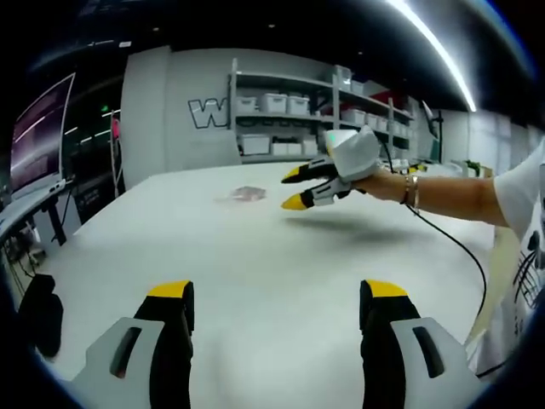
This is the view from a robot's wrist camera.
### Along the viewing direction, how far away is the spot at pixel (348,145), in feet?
0.8

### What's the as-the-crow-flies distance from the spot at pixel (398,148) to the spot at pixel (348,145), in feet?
17.4

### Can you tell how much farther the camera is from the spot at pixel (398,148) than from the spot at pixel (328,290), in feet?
12.7

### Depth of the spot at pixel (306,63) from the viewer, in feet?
10.0

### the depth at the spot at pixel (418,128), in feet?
13.5

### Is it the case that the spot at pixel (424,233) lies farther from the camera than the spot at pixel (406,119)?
No.

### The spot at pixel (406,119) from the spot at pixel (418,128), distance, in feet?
2.7

